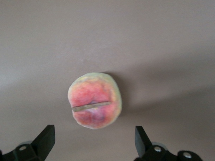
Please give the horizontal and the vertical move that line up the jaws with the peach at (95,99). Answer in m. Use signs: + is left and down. (+0.002, -0.032)
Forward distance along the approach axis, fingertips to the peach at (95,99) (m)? 0.016
